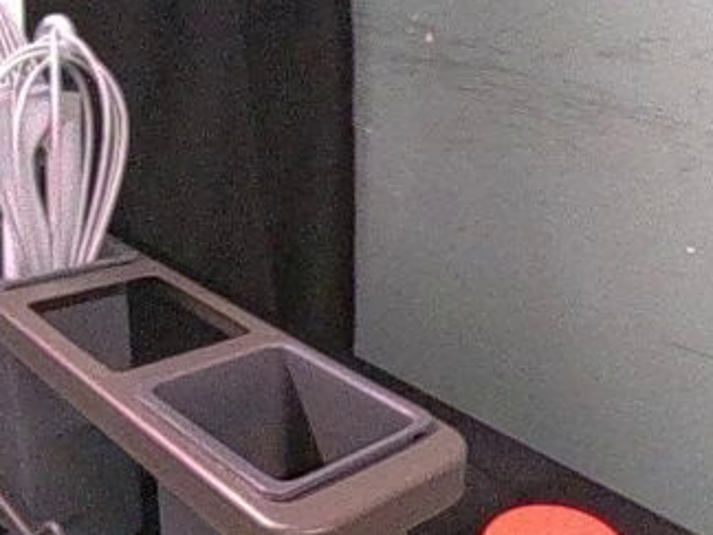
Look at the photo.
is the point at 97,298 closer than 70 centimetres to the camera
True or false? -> True
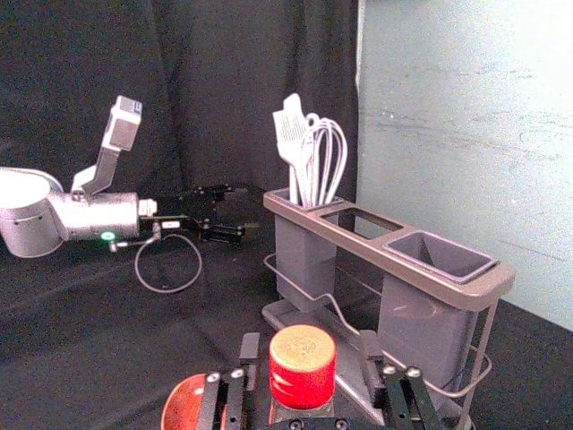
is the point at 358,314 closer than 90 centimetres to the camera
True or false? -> True
